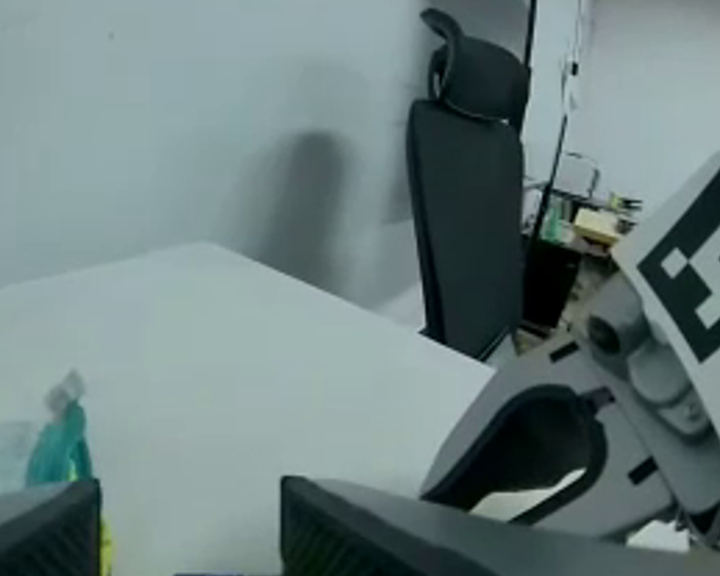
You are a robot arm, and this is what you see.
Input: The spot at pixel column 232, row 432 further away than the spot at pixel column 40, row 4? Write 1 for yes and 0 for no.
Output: 0
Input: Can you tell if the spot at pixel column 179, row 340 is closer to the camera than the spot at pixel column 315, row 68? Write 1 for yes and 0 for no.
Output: 1
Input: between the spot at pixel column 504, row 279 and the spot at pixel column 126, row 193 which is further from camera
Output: the spot at pixel column 504, row 279
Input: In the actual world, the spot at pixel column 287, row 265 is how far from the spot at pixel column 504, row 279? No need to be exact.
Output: 451 mm
